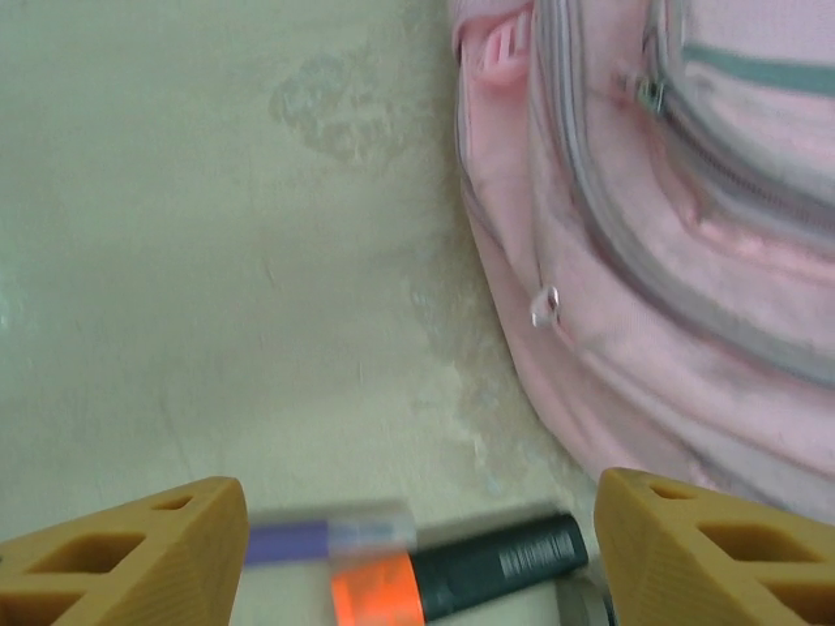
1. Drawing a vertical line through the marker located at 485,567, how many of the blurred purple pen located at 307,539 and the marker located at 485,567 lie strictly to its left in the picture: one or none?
one
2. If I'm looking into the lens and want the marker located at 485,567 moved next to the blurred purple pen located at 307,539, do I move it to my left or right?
right
